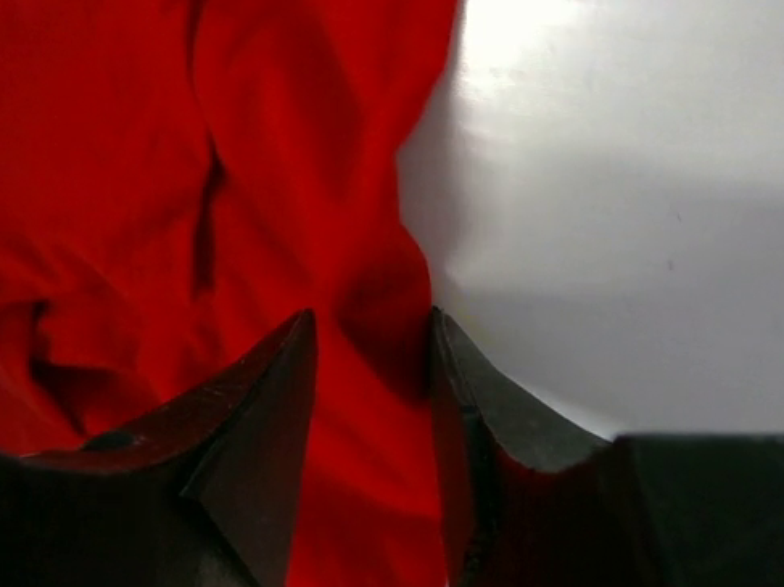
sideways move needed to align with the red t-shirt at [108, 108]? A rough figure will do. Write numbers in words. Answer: left seven centimetres
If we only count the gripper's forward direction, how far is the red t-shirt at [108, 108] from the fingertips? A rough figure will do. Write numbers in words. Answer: five centimetres
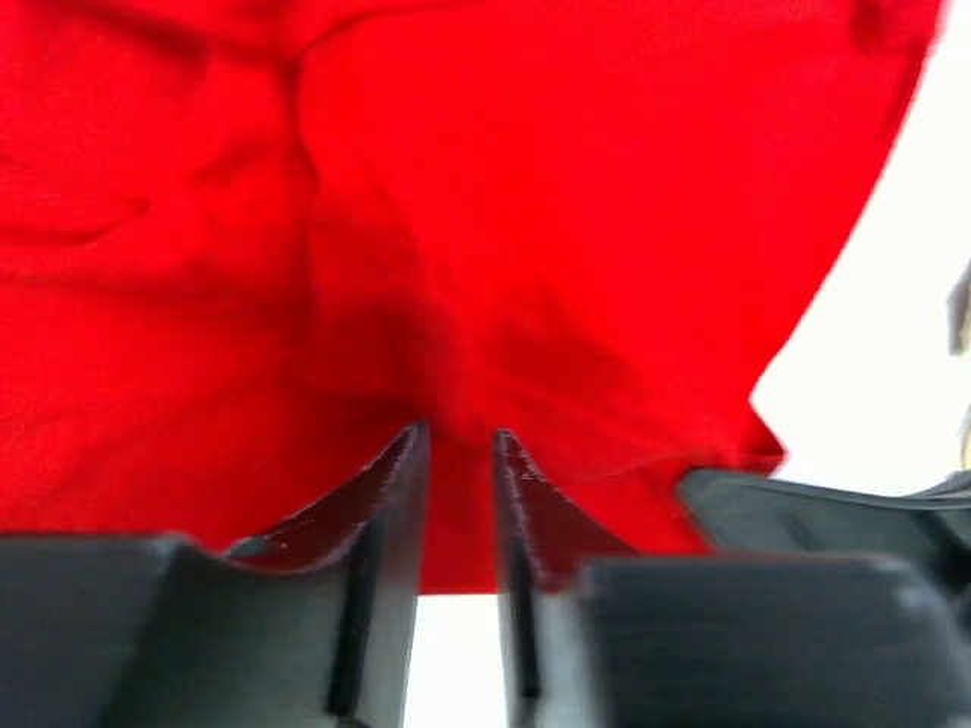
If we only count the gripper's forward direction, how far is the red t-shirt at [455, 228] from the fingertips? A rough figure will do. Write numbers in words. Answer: four centimetres
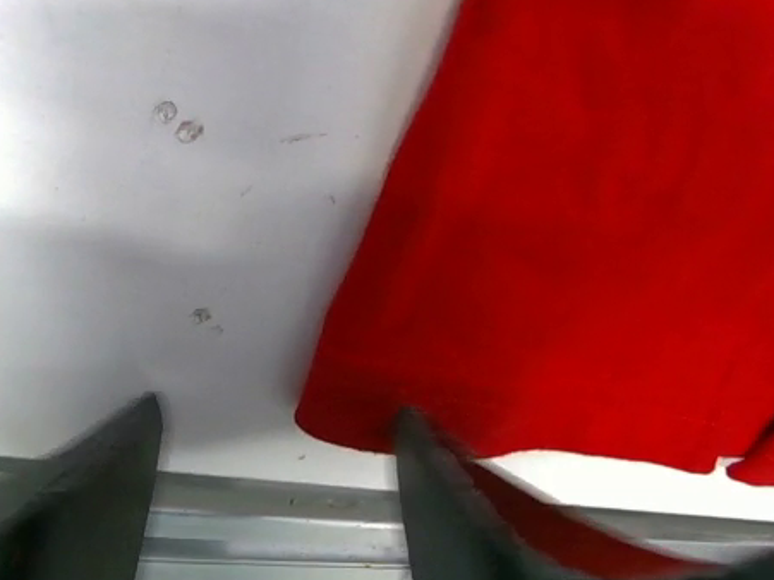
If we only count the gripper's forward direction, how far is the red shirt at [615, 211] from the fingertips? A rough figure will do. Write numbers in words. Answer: three centimetres
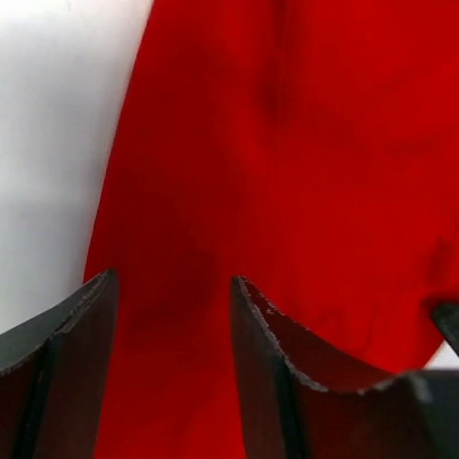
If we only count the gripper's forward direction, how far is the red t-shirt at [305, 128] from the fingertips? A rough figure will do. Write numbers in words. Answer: six centimetres
